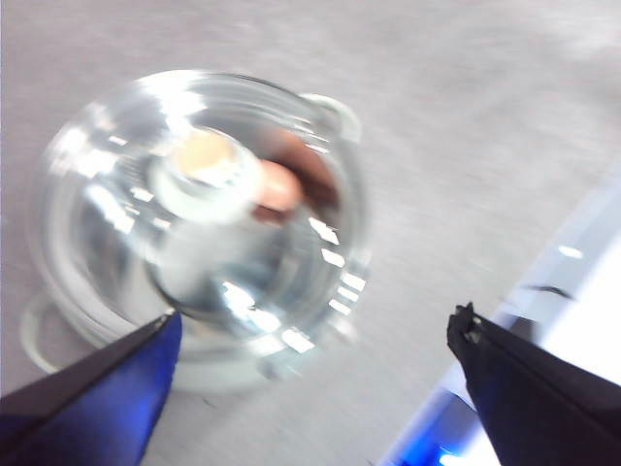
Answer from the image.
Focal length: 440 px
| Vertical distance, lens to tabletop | 43.2 centimetres. |
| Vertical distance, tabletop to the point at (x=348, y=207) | 12.5 centimetres. |
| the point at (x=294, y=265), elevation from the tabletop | 2.7 centimetres. |
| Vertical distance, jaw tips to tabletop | 30.3 centimetres. |
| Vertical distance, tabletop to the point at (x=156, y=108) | 14.3 centimetres. |
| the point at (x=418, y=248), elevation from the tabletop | 0.0 centimetres. |
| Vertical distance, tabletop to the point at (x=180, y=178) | 18.5 centimetres. |
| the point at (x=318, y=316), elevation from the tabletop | 12.1 centimetres. |
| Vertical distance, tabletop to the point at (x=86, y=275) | 12.4 centimetres. |
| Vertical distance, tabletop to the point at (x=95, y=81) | 0.0 centimetres. |
